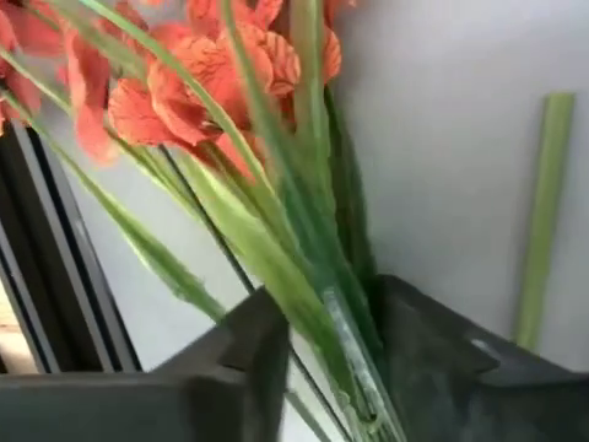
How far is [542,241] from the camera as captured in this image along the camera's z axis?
83mm

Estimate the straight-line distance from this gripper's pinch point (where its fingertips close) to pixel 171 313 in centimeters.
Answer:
7.3

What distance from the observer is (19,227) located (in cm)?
17.4

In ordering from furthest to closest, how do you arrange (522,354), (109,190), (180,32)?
(109,190)
(180,32)
(522,354)

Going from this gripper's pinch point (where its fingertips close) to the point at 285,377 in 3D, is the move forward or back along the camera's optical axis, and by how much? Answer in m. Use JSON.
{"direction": "back", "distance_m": 0.019}

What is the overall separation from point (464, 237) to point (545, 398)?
0.051m

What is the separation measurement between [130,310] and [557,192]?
0.153 metres

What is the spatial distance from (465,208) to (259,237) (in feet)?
0.156

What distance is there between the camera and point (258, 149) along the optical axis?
0.279 ft

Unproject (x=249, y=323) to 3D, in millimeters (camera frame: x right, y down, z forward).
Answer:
(-8, 19, 75)

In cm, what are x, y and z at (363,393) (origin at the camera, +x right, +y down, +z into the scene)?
(1.8, 4.4, 10.0)

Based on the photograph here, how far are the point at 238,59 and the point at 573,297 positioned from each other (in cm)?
8.6

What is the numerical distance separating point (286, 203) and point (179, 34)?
1.65 inches

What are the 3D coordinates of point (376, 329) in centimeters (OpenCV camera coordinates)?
(2.0, 2.7, 9.8)

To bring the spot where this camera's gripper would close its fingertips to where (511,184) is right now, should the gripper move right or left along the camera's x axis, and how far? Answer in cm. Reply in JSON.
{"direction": "right", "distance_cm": 3.5}

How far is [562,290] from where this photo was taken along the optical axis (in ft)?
0.275

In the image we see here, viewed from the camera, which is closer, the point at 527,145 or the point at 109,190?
the point at 527,145

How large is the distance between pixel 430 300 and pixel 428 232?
1.7cm

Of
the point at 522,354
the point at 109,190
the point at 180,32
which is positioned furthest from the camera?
the point at 109,190

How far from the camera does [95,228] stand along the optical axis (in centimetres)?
15.8

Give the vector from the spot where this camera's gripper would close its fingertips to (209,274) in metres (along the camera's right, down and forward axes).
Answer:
(-0.039, -0.002, 0.022)

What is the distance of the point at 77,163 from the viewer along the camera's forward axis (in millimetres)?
146

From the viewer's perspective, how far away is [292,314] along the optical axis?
0.096m

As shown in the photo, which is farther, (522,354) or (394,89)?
(394,89)

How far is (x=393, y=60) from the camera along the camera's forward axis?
0.088 m

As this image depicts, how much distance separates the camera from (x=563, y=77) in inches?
2.93
